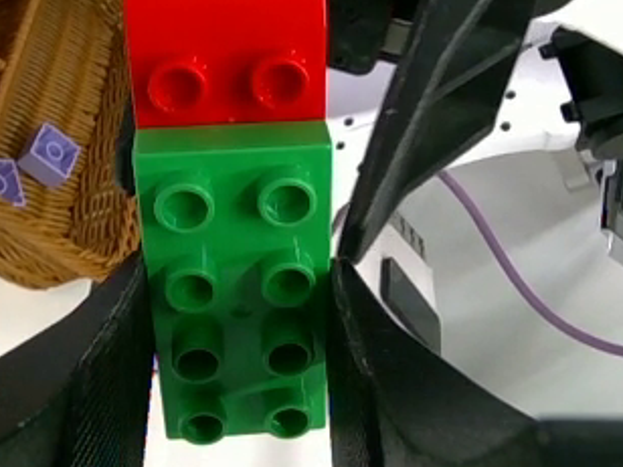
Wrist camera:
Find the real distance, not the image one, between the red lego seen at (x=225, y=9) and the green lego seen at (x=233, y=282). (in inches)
1.8
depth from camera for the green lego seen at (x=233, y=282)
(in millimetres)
135
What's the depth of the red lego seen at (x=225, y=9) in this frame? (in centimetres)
11.8
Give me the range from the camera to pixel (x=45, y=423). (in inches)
3.0
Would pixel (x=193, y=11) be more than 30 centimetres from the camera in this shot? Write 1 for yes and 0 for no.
0
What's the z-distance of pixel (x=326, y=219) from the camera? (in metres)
0.130
